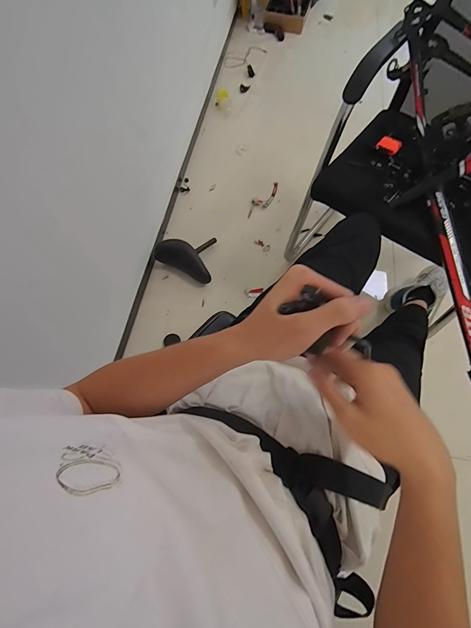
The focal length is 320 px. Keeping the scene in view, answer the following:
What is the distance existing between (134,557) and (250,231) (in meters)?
1.197

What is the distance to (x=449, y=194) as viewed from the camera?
77.5 centimetres

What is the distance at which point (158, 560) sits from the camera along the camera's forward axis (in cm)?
20.8

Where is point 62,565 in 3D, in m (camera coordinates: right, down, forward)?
(-0.097, 0.141, 0.179)

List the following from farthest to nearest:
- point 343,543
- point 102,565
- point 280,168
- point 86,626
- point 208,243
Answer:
point 280,168
point 208,243
point 343,543
point 102,565
point 86,626

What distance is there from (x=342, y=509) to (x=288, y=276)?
26.9cm

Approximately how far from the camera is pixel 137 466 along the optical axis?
0.868 ft

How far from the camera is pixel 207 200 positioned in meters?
1.373

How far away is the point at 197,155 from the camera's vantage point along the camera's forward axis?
1490 millimetres

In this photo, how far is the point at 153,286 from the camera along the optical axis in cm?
120.1

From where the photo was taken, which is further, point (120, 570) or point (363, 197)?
point (363, 197)

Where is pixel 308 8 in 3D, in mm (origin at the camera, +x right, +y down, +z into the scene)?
(447, -1875, 1969)

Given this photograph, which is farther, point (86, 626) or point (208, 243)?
point (208, 243)

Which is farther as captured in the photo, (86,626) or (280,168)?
(280,168)

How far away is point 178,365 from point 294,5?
2.584 metres

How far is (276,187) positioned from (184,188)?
0.397 metres

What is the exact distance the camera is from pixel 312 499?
0.336 metres

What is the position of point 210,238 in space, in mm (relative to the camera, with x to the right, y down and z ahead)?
(-97, -300, 1270)

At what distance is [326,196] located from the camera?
2.740 ft

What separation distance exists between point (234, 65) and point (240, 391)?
203.0 centimetres

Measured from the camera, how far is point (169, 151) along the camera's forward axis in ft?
4.234

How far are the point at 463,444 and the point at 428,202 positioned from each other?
74.9 cm

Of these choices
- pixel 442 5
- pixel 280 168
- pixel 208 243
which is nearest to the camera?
pixel 442 5
